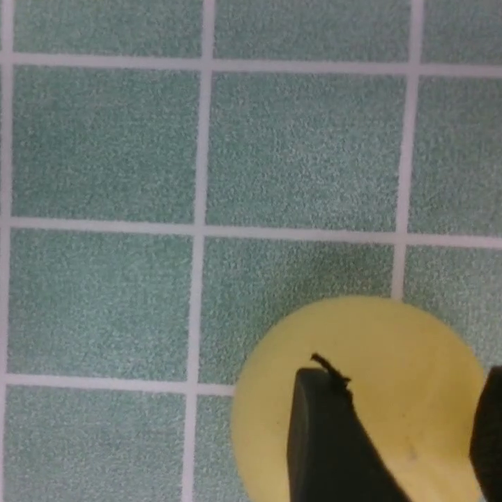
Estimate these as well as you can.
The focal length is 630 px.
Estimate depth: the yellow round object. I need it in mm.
118

